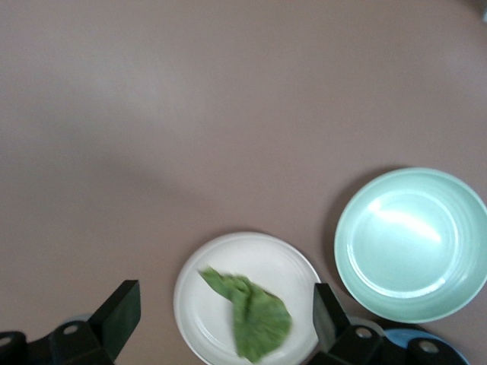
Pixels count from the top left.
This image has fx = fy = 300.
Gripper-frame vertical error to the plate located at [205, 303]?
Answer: It's 0.121m down.
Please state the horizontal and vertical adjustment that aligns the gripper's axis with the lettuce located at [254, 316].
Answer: Shift 0.021m right and 0.130m down.
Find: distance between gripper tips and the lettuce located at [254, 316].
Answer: 0.251m, roughly.
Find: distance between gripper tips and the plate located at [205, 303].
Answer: 0.264m, roughly.
